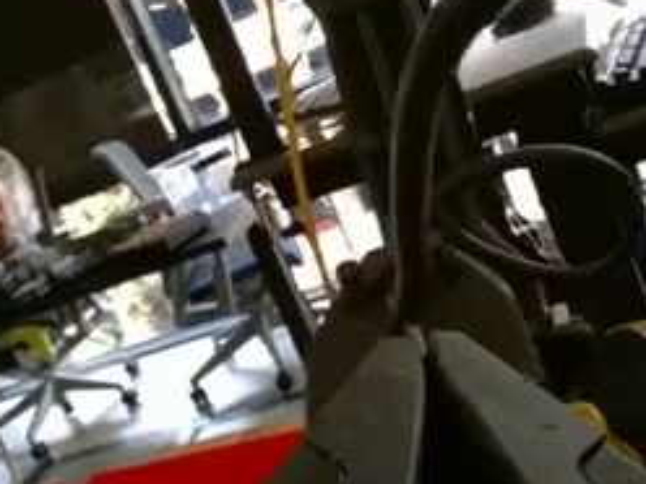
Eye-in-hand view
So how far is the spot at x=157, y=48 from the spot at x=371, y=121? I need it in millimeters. ~3294 mm
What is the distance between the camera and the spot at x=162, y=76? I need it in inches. ~138.1 in
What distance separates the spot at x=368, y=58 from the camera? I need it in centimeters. ~36.8 cm
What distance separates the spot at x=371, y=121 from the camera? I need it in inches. ~14.4 in
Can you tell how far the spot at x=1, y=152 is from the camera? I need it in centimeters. ~355.7 cm
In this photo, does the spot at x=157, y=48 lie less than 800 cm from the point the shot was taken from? yep
